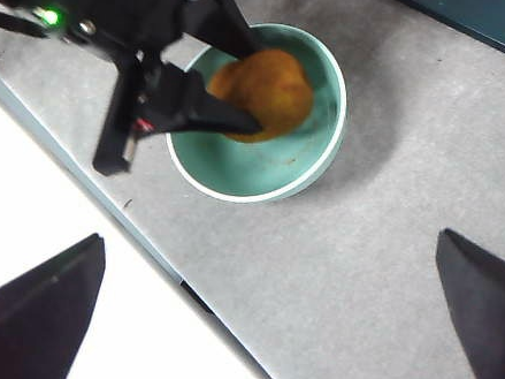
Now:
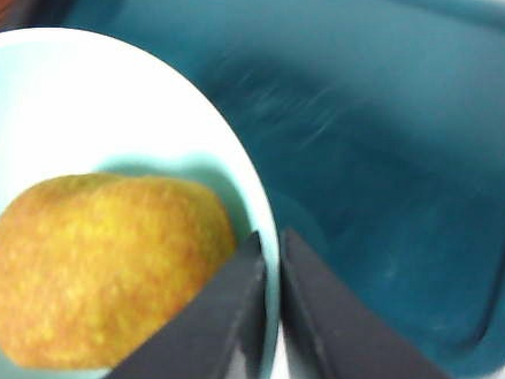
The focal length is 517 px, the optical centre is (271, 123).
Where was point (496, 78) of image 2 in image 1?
out of view
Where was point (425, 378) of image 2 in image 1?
on the gripper
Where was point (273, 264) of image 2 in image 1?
moved
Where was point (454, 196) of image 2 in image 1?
out of view
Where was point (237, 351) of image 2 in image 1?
on the gripper
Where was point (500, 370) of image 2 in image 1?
out of view
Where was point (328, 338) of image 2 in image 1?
on the gripper
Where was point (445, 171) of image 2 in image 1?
out of view
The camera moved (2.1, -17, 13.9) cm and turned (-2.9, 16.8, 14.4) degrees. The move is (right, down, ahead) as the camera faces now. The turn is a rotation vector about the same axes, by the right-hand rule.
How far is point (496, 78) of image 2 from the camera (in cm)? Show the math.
Match in image 1: out of view, so can't triangulate
Estimated depth ≈ 23.6 cm
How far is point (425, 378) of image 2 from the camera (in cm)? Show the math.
Match in image 1: it moves with the camera, so can't triangulate
Estimated depth ≈ 6.7 cm
